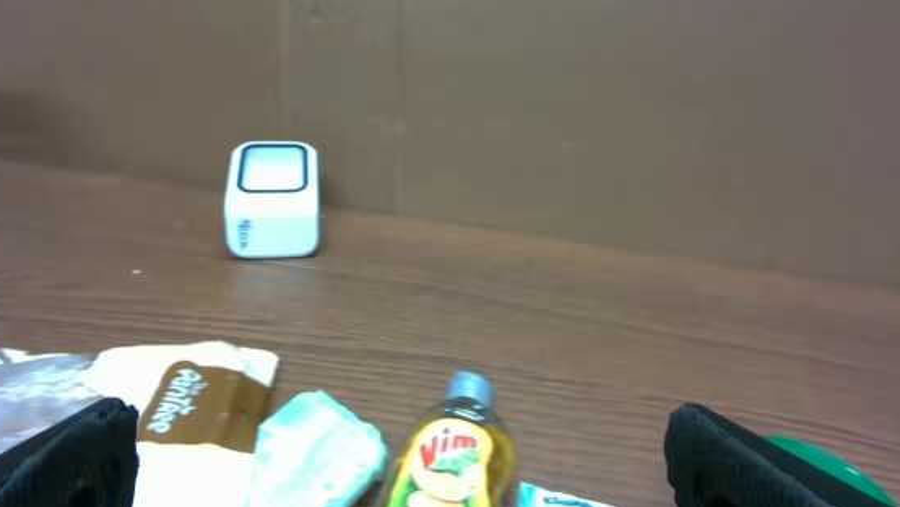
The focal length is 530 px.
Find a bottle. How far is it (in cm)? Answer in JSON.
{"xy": [454, 465], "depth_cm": 26.2}
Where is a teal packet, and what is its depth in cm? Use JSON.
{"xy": [543, 504], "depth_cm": 26.4}
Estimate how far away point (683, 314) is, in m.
0.483
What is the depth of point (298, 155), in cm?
57.7
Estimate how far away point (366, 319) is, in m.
0.451
